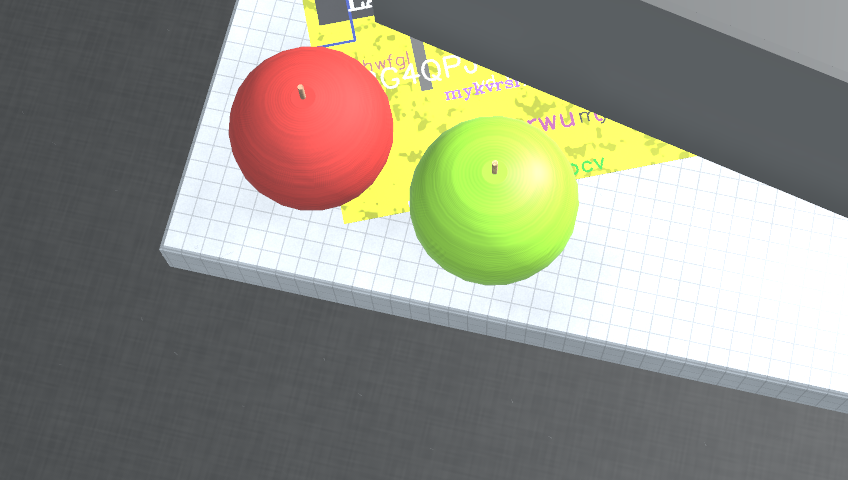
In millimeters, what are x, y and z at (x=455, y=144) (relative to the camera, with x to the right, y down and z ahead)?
(14, -41, 620)

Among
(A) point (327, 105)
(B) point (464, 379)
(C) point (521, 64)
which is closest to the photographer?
(A) point (327, 105)

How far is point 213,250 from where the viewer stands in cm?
67.6

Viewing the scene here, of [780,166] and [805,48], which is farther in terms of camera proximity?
[805,48]

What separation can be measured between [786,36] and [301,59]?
24.1 cm

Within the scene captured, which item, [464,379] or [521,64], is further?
[464,379]

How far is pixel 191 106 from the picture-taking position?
160.1cm

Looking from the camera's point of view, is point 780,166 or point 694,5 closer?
point 780,166

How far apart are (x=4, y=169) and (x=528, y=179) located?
1.100 metres

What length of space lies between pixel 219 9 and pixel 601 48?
3.520 ft

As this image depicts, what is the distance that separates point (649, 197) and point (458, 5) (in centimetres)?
12.8

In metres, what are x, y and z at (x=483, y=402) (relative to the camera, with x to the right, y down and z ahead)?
(0.062, 0.168, 1.480)

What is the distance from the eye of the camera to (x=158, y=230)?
1.554 metres

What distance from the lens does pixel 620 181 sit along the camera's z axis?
0.681 metres

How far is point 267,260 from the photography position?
26.52 inches

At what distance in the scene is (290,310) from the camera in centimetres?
152.0

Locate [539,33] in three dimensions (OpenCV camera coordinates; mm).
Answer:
(52, -93, 644)

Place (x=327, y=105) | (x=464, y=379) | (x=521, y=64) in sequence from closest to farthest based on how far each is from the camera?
(x=327, y=105) < (x=521, y=64) < (x=464, y=379)

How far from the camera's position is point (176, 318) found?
1521 millimetres

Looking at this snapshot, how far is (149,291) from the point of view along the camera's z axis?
153.2 centimetres

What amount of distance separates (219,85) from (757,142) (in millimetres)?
260

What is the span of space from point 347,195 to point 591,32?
0.427 feet

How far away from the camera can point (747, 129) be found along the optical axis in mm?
636
